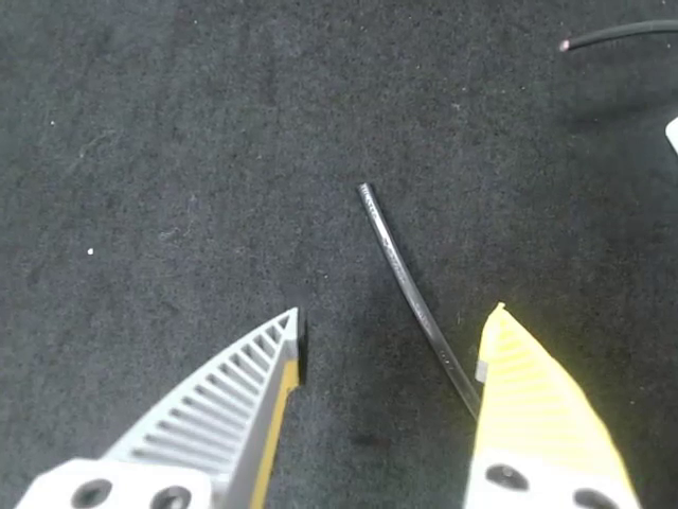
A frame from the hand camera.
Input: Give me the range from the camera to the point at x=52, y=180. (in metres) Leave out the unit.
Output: 0.171
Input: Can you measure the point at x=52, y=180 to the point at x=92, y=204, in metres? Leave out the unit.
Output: 0.017
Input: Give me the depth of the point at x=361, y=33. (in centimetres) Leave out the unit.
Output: 17.4
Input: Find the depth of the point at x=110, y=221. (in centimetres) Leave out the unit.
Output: 16.8
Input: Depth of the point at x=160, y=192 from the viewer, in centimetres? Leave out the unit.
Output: 16.9
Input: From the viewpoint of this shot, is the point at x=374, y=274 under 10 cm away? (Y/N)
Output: N.
